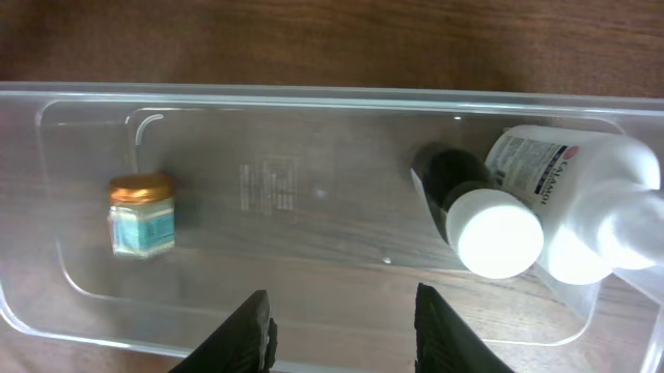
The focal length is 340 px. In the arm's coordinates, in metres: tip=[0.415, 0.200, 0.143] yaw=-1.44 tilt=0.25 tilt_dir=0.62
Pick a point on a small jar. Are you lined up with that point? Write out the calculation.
Small jar: at (141, 222)
Where the gripper would land: (355, 190)
Offset right in the image: about -0.138 m
Offset up in the image: about -0.017 m
Image right, in the arm's axes = (cos(yaw), sin(yaw)) = (cos(-1.44), sin(-1.44)) = (0.130, -0.991)
Image up, in the arm's axes = (-sin(yaw), cos(yaw)) = (0.991, 0.130)
Move = offset right * image right + offset up * image up = -0.138 * (0.130, -0.991) + (-0.017) * (0.991, 0.130) = (-0.035, 0.135) m
Goal = tip + move = (0.415, 0.200) + (-0.035, 0.135) = (0.380, 0.335) m
Length of the move = sqrt((-0.035)^2 + 0.135^2) = 0.139 m
Lined up (within 0.02 m)? 0.139 >= 0.02, so no
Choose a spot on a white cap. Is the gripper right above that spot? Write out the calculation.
White cap: at (492, 224)
Where the gripper would land: (355, 190)
Offset right in the image: about 0.054 m
Offset up in the image: about 0.015 m (measured parallel to the ground, though from here the point appears below the landing spot)
Image right, in the arm's axes = (cos(yaw), sin(yaw)) = (cos(-1.44), sin(-1.44)) = (0.130, -0.991)
Image up, in the arm's axes = (-sin(yaw), cos(yaw)) = (0.991, 0.130)
Move = offset right * image right + offset up * image up = 0.054 * (0.130, -0.991) + 0.015 * (0.991, 0.130) = (0.022, -0.052) m
Goal = tip + move = (0.415, 0.200) + (0.022, -0.052) = (0.437, 0.148) m
Length of the move = sqrt(0.022^2 + (-0.052)^2) = 0.056 m
Lined up (within 0.02 m)? 0.056 >= 0.02, so no
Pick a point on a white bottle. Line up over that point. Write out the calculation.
White bottle: at (582, 174)
Where the gripper would land: (355, 190)
Offset right in the image: about 0.094 m
Offset up in the image: about 0.031 m
Image right, in the arm's axes = (cos(yaw), sin(yaw)) = (cos(-1.44), sin(-1.44)) = (0.130, -0.991)
Image up, in the arm's axes = (-sin(yaw), cos(yaw)) = (0.991, 0.130)
Move = offset right * image right + offset up * image up = 0.094 * (0.130, -0.991) + 0.031 * (0.991, 0.130) = (0.043, -0.089) m
Goal = tip + move = (0.415, 0.200) + (0.043, -0.089) = (0.458, 0.111) m
Length of the move = sqrt(0.043^2 + (-0.089)^2) = 0.099 m
Lined up before the move (within 0.02 m)? 0.099 >= 0.02, so no
